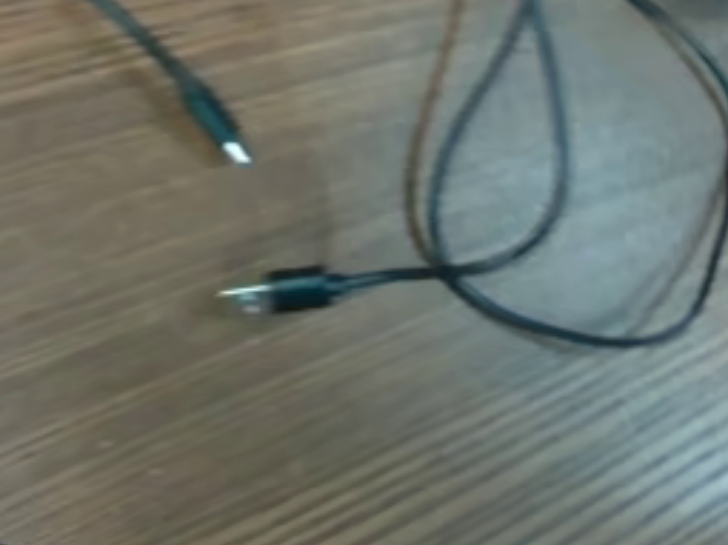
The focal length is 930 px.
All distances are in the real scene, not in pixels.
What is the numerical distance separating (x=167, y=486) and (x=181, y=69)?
113 millimetres

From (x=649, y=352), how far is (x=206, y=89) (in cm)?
17.7

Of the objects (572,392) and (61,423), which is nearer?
(61,423)

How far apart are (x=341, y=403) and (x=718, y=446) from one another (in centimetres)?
15.5

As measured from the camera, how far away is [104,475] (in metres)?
0.244

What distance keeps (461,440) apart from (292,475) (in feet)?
0.185

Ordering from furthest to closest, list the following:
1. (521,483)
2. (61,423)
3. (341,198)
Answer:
(521,483)
(341,198)
(61,423)

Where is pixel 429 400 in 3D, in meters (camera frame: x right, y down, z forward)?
(0.021, 0.040, 0.286)

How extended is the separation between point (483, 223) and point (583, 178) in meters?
0.045

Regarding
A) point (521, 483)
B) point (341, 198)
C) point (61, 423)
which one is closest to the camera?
point (61, 423)

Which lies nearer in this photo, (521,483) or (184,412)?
(184,412)

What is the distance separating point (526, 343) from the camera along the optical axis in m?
0.302

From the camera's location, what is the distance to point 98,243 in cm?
24.8

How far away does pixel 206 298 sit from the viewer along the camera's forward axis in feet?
0.849

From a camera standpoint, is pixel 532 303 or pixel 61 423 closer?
pixel 61 423

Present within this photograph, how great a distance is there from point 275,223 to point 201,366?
0.045 meters

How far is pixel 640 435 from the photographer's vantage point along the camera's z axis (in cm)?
32.1

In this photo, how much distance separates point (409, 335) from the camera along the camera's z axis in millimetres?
284

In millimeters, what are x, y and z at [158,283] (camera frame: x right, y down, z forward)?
(-54, 3, 253)

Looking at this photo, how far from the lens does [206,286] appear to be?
259 mm

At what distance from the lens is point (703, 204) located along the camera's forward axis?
34.1 cm

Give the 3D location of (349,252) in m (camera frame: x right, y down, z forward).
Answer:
(-0.004, -0.006, 0.278)

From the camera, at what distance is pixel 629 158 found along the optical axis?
12.83 inches
